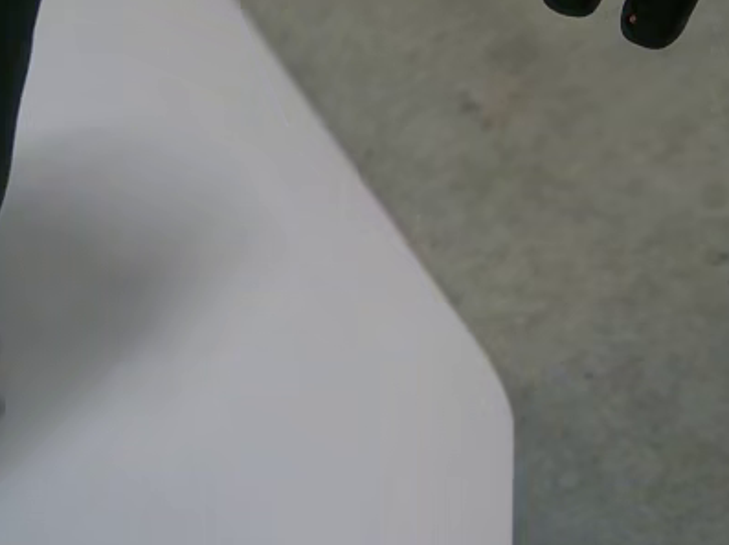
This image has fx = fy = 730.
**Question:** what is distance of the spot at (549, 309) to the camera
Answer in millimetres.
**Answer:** Roughly 619 mm.

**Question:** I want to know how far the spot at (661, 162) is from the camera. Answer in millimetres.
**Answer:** Around 550 mm.

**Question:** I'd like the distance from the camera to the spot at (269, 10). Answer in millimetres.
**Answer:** It's roughly 558 mm from the lens.

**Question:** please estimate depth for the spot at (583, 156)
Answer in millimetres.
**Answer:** The spot at (583, 156) sits about 560 mm away.

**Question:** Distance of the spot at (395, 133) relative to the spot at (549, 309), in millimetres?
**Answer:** About 198 mm, straight-line.

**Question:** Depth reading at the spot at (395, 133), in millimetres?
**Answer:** That's 581 mm.

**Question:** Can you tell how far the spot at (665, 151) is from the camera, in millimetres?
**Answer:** Around 546 mm.

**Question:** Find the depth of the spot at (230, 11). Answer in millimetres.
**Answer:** It's about 537 mm away.

